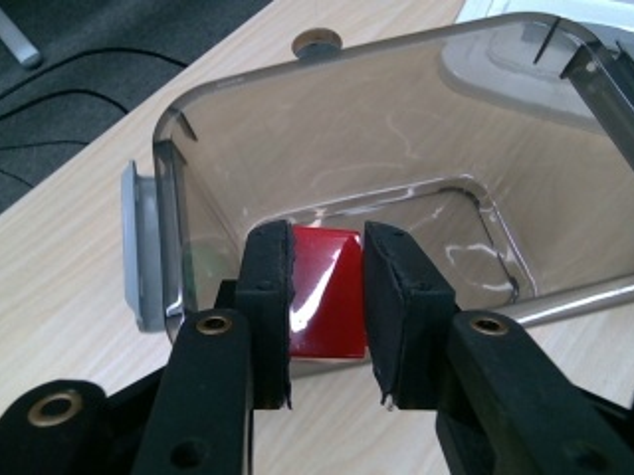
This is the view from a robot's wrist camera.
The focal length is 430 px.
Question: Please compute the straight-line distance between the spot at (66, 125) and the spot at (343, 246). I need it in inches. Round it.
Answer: 55 in

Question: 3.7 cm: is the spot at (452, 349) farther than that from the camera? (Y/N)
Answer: Y

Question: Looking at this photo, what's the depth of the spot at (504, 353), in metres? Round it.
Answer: 0.07 m

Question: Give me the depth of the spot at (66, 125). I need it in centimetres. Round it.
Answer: 124 cm

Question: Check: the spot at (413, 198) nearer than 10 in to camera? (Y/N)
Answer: N

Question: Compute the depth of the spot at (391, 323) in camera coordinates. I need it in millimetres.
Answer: 84 mm

